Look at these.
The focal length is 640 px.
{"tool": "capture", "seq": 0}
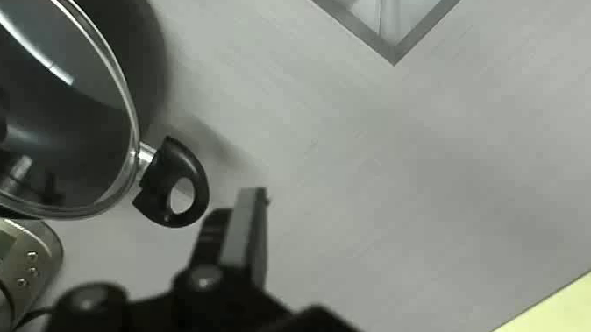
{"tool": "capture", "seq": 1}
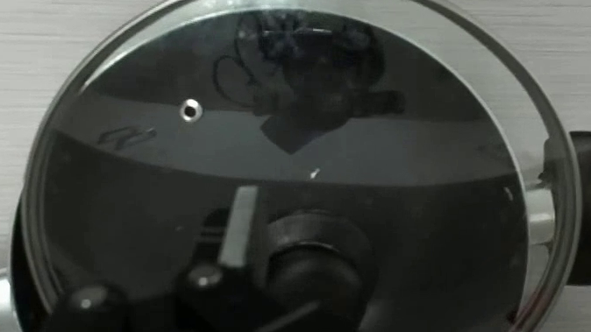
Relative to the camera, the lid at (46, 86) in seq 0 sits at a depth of 51.0 centimeters.
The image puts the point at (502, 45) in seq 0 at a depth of 51.9 centimeters.
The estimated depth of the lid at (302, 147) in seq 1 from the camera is 27.5 centimeters.
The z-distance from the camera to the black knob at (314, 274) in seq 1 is 24.3 centimeters.
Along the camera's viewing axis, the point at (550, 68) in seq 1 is 39.5 centimeters out.
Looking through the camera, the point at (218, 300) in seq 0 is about 11.1 centimeters away.
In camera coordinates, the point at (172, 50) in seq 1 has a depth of 26.3 centimeters.
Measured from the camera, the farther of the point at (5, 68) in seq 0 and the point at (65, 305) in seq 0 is the point at (5, 68) in seq 0.
